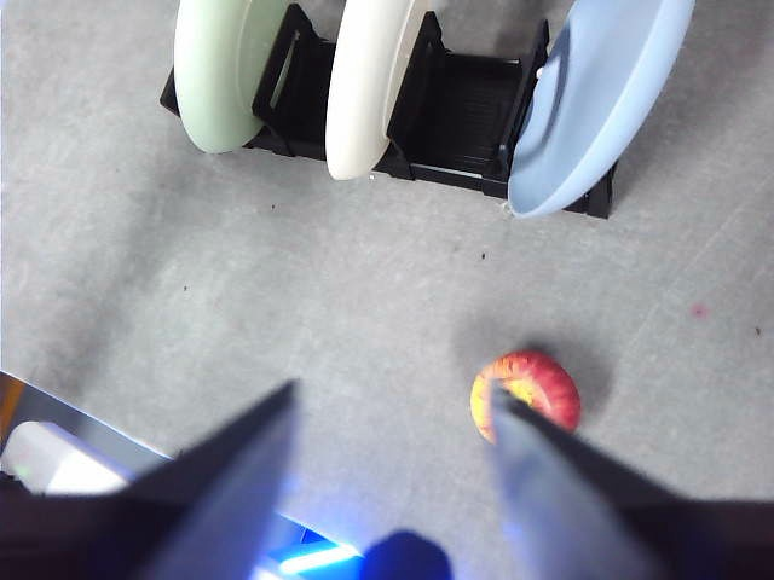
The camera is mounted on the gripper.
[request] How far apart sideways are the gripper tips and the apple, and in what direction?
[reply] right 8.7 centimetres
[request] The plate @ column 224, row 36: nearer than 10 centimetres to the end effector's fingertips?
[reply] nope
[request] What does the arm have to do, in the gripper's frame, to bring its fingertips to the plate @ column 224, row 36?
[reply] left 12.5 centimetres, up 9.9 centimetres, forward 32.5 centimetres
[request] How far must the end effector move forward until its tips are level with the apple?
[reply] 19.4 centimetres
